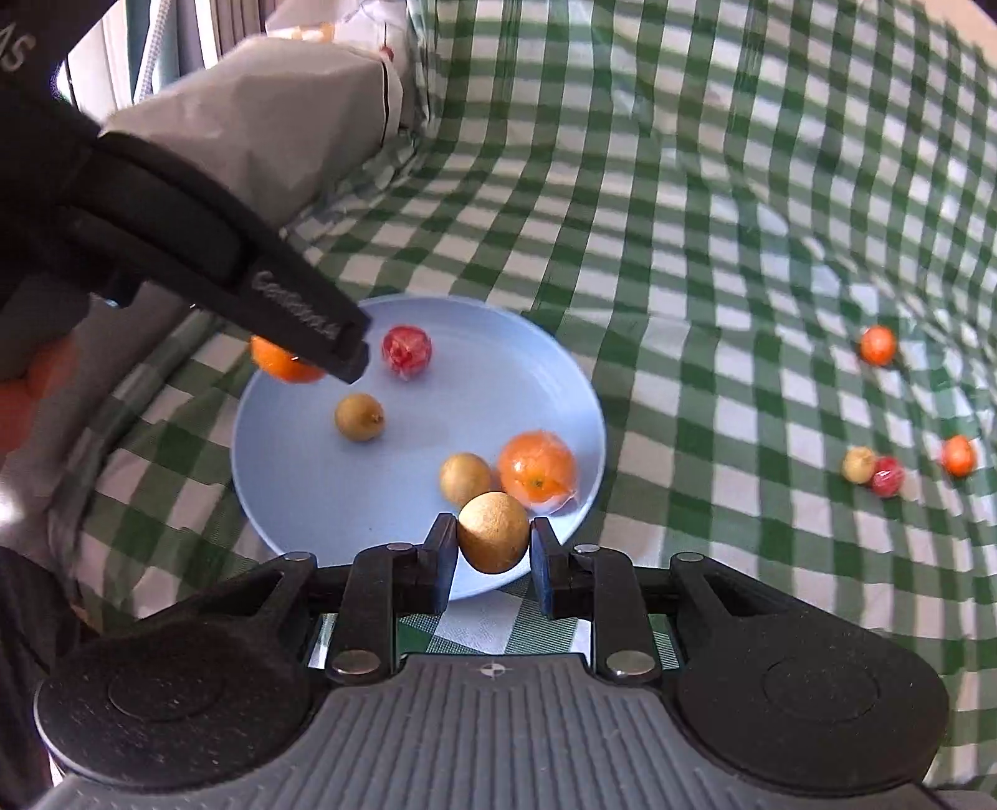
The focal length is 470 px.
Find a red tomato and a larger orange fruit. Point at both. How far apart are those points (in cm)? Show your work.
Red tomato: at (406, 349), depth ≈ 26.9 cm
Larger orange fruit: at (538, 471), depth ≈ 21.7 cm
Gap across the image ≈ 9.7 cm
Depth gap = 26.9 - 21.7 = 5.2 cm
Straight-line distance = √(gap across the image² + depth gap²) = √(9.7² + 5.2²) = 11.0 cm
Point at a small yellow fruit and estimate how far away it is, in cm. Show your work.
Pixel: (358, 414)
Edge pixels: (348, 395), (370, 439)
Apparent size = √((370 - 348)² + (439 - 395)²) = 49 px
Real size ≈ 2.6 cm
Distance = focal length × real size / apparent size = 470 × 2.6 / 49 = 24.9 cm
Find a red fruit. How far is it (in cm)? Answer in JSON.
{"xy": [888, 479], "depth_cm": 24.3}
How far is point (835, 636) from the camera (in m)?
0.052
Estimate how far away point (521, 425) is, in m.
0.264
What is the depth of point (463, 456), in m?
0.228
